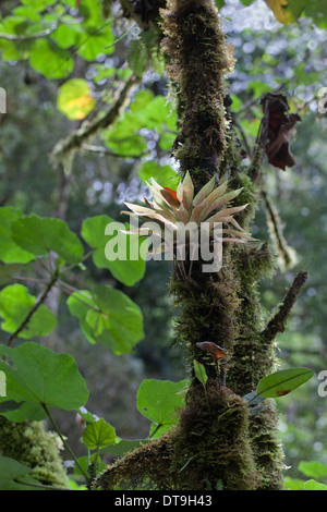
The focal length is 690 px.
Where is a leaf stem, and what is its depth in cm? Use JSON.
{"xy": [64, 441], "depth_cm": 146.6}
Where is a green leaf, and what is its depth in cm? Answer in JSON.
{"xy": [108, 318], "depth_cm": 201.5}
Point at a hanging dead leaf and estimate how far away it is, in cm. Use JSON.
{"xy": [278, 130], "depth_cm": 163.2}
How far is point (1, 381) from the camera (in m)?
1.385
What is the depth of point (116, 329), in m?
2.035
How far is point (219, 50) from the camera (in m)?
1.377
